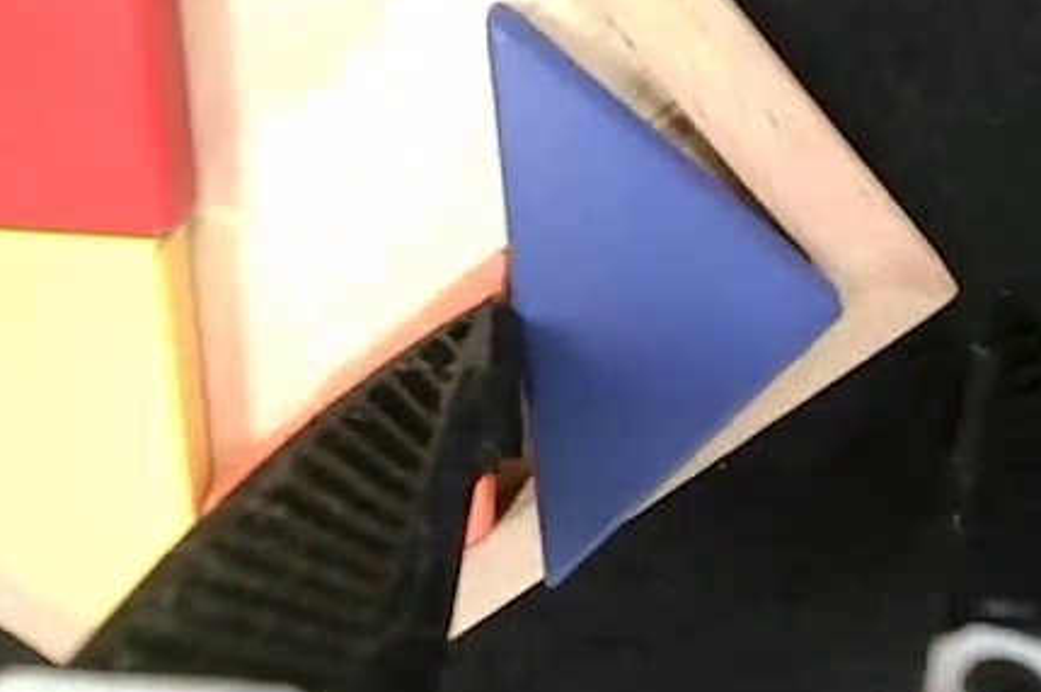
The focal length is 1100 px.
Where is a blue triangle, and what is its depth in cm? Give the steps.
Location: (662, 303)
Edges: (511, 296), (804, 259)
Size in pixels = √((804 − 511)² + (296 − 259)²) = 295 px
Physical size ≈ 3.3 cm
Distance = focal length × physical size ÷ size in pixels = 1100 × 3.3 ÷ 295 = 12.3 cm
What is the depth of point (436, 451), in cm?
10.4
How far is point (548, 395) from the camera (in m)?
0.125
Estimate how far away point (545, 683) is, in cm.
15.5
